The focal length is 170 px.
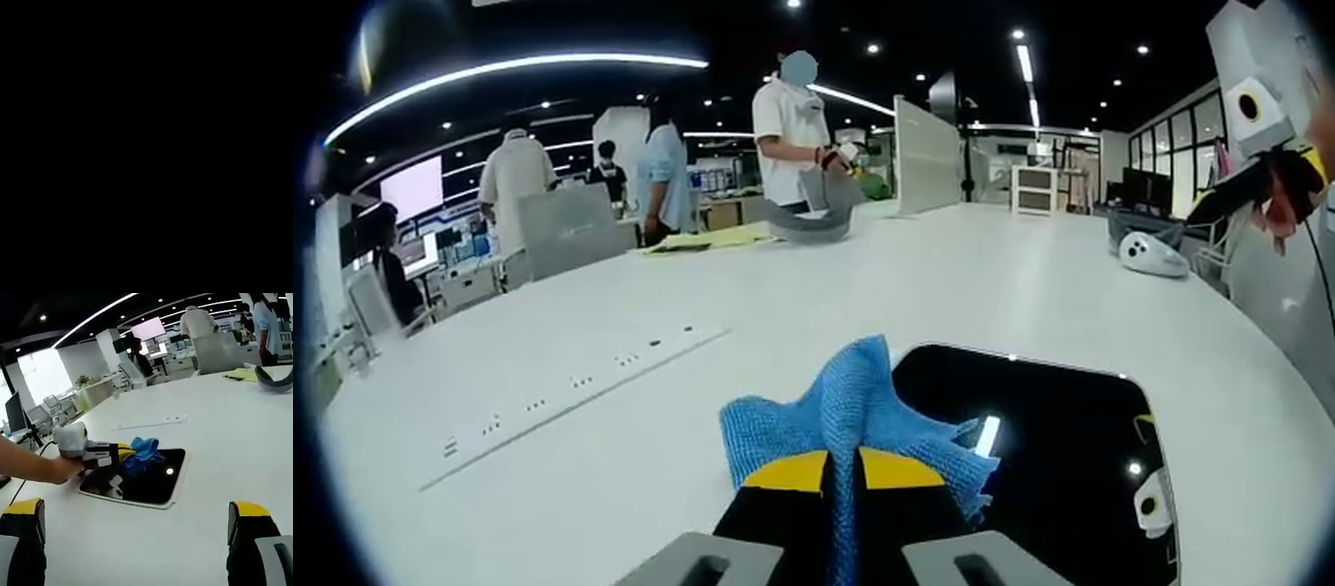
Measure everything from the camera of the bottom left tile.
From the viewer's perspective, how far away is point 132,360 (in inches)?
81.51

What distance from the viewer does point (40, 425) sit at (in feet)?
9.740

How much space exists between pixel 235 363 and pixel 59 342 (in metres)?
4.972

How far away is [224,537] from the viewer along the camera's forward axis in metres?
0.174

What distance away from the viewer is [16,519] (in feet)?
0.213

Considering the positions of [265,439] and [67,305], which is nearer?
[265,439]

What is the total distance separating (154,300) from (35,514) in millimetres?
5917

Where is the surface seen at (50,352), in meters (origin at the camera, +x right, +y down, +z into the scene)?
(-3.086, -2.839, 4.161)

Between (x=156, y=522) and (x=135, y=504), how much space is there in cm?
5.7

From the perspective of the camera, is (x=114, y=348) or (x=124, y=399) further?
(x=114, y=348)

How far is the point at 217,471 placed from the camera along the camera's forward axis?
283 millimetres

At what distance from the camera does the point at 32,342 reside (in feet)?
10.841

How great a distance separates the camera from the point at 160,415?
600mm

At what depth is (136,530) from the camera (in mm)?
231

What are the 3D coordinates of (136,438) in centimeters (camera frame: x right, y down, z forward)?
(-2.6, -0.3, 43.7)

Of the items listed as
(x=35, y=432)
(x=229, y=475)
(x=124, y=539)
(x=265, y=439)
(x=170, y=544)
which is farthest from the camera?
(x=35, y=432)

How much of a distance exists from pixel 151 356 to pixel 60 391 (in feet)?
10.841

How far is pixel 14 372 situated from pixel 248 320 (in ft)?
20.325

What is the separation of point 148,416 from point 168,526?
1.531 ft

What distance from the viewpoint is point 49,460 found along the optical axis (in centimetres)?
32.6

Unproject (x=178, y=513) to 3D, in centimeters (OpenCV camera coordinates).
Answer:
(5.1, 11.5, 23.9)

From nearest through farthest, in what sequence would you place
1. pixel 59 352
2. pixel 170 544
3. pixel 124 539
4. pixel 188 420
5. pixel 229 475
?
pixel 170 544 < pixel 124 539 < pixel 229 475 < pixel 188 420 < pixel 59 352

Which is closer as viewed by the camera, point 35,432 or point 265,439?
point 265,439
